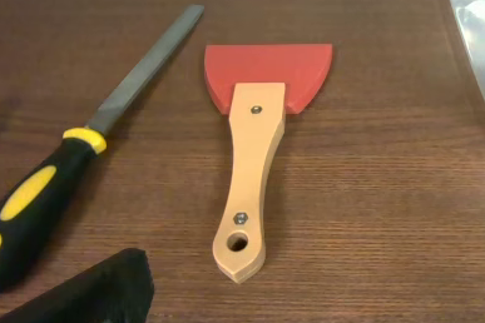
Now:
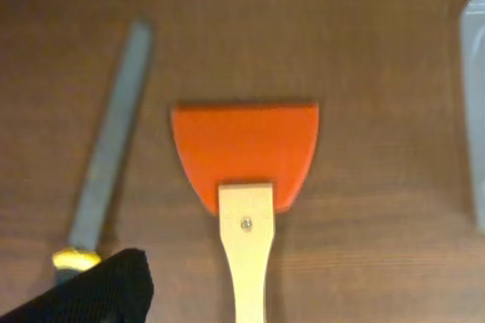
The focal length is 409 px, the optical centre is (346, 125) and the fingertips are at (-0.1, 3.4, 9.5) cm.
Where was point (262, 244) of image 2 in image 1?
[269, 126]
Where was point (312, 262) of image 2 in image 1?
[320, 160]
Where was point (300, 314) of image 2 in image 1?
[302, 209]
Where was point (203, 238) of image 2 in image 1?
[212, 139]
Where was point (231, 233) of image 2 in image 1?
[240, 115]
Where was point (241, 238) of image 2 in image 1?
[249, 119]
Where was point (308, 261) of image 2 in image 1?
[316, 159]
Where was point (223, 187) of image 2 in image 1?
[240, 83]
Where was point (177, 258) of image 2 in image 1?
[181, 153]
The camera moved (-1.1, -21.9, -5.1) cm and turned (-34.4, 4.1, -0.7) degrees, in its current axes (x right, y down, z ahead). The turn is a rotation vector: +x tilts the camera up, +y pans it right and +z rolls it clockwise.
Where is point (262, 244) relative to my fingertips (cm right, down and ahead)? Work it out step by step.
Match in image 1: (269, 126)
Lens distortion: small
With the camera's turn undone = (269, 126) rotated by (34.4, -4.1, 0.7) degrees = (219, -158)
Shift in y = -158 − 244 = -402 px
Pixels from centre = -158 − 125 = -283 px
Depth = (focal length × move down − pixels from centre × move ahead) / shift = (409 × (-21.9) − (-283) × (-5.1)) / (-402) = (-8957.1 − 1443.3) / (-402) = -10400.4 / (-402) = 25.9 cm
Right of the camera = (x − centre x) × depth / focal length = (262 − 346) × 25.9 / 409 = -5.3 cm
Down from the camera = (y − centre y) × depth / focal length = (244 − 125) × 25.9 / 409 = 7.5 cm
Offset = (right, down, depth) − fingertips = (-5.3, 7.5, 25.9) − (-0.1, 3.4, 9.5) = (-5.2, 4.1, 16.4) cm
Would closing now pinch that exact spot? no
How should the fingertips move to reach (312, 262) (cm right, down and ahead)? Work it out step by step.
Match in image 1: (320, 160)
Lens distortion: small
With the camera's turn undone = (320, 160) rotated by (34.4, -4.1, 0.7) degrees = (285, -108)
Shift in y = -108 − 262 = -370 px
Pixels from centre = -108 − 125 = -233 px
Depth = (focal length × move down − pixels from centre × move ahead) / shift = (409 × (-21.9) − (-233) × (-5.1)) / (-370) = (-8957.1 − 1188.3) / (-370) = -10145.4 / (-370) = 27.4 cm
Right of the camera = (x − centre x) × depth / focal length = (312 − 346) × 27.4 / 409 = -2.3 cm
Down from the camera = (y − centre y) × depth / focal length = (262 − 125) × 27.4 / 409 = 9.2 cm
Offset = (right, down, depth) − fingertips = (-2.3, 9.2, 27.4) − (-0.1, 3.4, 9.5) = (-2.2, 5.8, 17.9) cm
Would closing now pinch that exact spot? no
